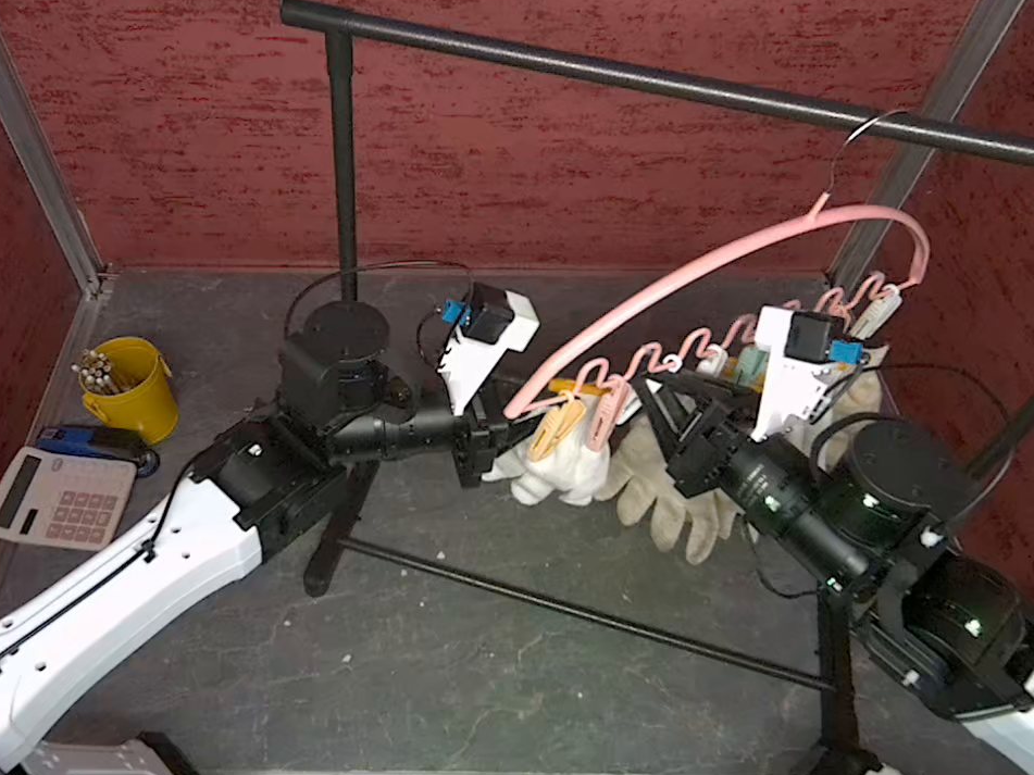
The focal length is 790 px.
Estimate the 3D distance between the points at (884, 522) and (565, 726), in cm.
49.4
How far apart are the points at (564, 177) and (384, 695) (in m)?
0.713
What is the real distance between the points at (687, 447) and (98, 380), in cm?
64.6
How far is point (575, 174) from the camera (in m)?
1.109
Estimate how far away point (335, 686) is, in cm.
84.6
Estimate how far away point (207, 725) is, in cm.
82.1
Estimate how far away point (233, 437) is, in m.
0.535
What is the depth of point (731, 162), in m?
1.099
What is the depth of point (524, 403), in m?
0.520
